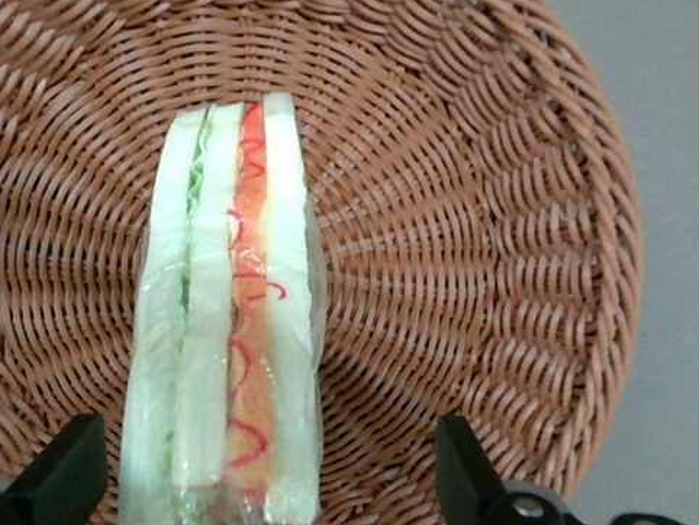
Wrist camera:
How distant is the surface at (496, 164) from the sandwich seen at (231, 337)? Roughly 0.140 meters.
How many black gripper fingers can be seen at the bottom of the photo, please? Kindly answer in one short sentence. There are two black gripper fingers.
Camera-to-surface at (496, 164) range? Roughly 0.234 meters.
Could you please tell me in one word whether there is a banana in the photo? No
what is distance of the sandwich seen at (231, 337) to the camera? Roughly 0.146 meters.
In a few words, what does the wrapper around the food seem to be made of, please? Clear plastic film
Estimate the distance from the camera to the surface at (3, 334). Roughly 0.235 meters.
